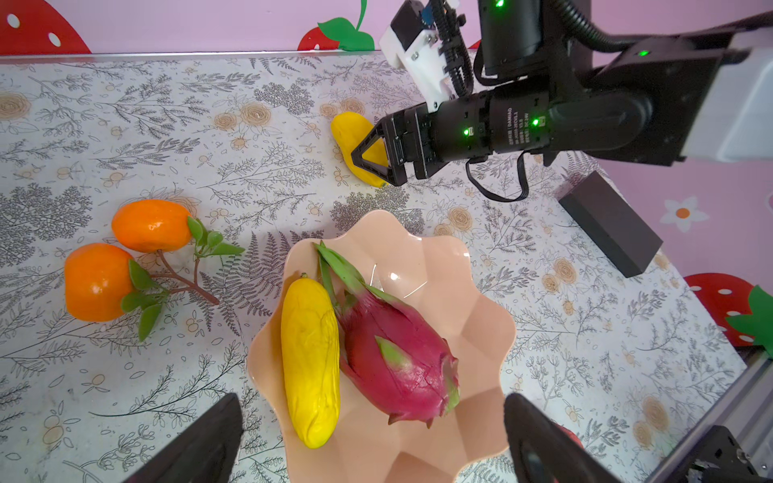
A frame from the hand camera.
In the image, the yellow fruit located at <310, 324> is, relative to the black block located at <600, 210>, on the left.
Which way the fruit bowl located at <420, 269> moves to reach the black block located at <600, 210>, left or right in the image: right.
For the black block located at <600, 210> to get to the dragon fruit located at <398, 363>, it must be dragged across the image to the left.
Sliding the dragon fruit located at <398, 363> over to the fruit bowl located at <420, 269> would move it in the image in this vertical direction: up.
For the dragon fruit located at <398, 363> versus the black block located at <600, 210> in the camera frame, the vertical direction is down.
